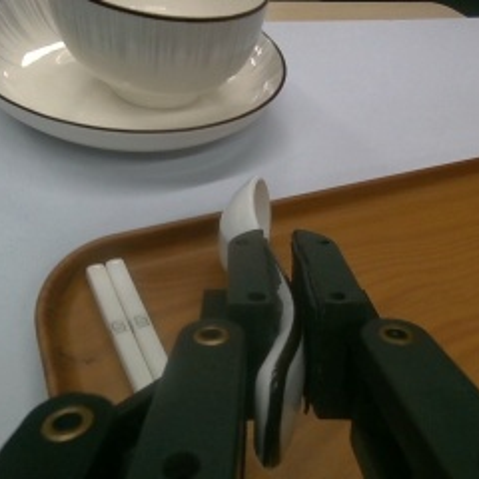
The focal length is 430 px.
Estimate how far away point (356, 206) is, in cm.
22.3
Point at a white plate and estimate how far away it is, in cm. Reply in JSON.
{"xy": [18, 60], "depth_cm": 25.7}
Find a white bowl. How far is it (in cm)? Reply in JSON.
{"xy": [164, 48], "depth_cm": 19.8}
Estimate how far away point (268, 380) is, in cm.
7.4
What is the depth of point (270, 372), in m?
0.075
